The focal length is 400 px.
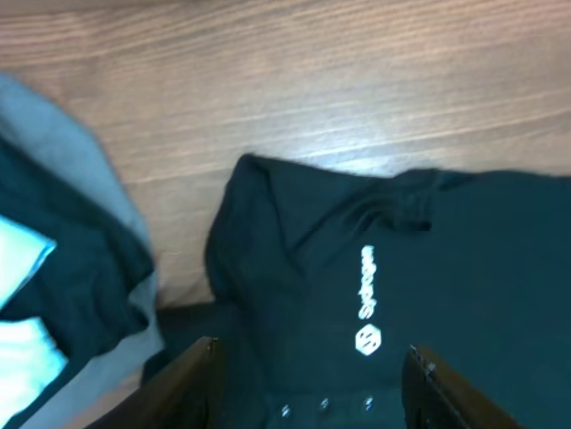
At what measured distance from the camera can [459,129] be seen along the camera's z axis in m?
0.38

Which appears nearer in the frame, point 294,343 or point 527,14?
point 294,343

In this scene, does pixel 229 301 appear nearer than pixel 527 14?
Yes

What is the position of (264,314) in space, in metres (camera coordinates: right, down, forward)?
(-0.018, 0.088, 0.356)

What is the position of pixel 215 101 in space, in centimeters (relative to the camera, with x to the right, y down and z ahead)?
(-6.4, -10.4, 37.5)

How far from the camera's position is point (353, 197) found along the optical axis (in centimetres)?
36.9

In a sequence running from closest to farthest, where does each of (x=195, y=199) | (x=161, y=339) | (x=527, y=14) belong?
1. (x=161, y=339)
2. (x=195, y=199)
3. (x=527, y=14)

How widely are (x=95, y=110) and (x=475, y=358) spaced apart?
418 millimetres

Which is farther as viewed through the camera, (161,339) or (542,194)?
(542,194)

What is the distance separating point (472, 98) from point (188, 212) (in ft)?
0.97

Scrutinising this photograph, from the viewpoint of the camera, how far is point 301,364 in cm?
35.4

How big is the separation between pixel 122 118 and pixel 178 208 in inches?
3.77

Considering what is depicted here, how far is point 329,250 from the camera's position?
1.197 ft

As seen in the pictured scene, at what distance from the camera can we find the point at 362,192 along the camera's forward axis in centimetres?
36.9

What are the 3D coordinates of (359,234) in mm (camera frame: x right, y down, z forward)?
(69, 18, 367)

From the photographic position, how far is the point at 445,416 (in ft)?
0.21

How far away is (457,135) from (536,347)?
21.9cm

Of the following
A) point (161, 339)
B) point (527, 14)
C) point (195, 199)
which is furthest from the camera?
point (527, 14)

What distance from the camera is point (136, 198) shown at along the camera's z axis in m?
0.36

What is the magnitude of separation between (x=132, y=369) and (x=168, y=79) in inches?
9.96

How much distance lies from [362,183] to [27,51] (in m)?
0.32

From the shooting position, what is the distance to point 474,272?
36.8 cm

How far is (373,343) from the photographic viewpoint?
35.9 centimetres
